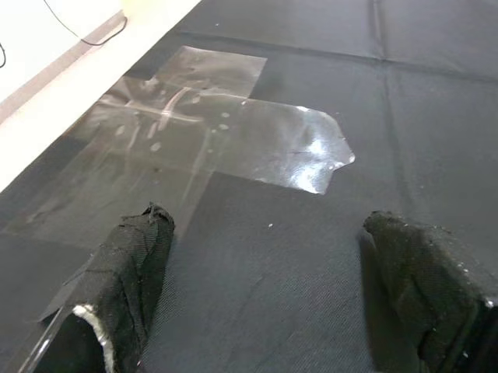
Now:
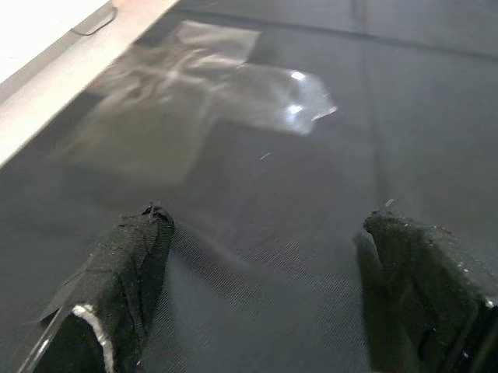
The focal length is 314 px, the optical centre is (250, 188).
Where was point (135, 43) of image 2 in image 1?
[128, 74]
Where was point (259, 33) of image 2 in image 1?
[265, 60]
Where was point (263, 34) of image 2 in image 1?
[268, 61]
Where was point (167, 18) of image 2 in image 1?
[165, 43]
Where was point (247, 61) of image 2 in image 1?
[252, 96]
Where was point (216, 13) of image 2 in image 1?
[219, 36]
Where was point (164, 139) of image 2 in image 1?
hidden
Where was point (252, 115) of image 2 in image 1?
[256, 167]
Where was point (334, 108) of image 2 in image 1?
[353, 157]
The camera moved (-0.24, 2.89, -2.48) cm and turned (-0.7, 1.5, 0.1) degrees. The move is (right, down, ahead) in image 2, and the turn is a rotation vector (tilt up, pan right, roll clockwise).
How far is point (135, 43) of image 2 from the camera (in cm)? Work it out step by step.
Same point in image 1: (128, 74)
Lens distortion: small
With the camera's turn undone = (128, 74) rotated by (0.7, -1.5, -0.1) degrees = (118, 69)
Disparity in y = 69 - 43 = 26 px
Pixels from centre = 69 - 188 = -119 px
Depth = (focal length · move down - pixels from centre · move ahead) / disparity = (314 · 2.89 - (-119) · (-2.48)) / 26 = (907.46 - 295.12) / 26 = 612.34 / 26 = 23.6 cm
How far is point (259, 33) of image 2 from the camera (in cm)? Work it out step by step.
Same point in image 1: (265, 60)
Lens distortion: small
With the camera's turn undone = (265, 60) rotated by (0.7, -1.5, -0.1) degrees = (257, 56)
Disparity in y = 56 - 33 = 23 px
Pixels from centre = 56 - 188 = -132 px
Depth = (focal length · move down - pixels from centre · move ahead) / disparity = (314 · 2.89 - (-132) · (-2.48)) / 23 = (907.46 - 327.36) / 23 = 580.1 / 23 = 25.2 cm
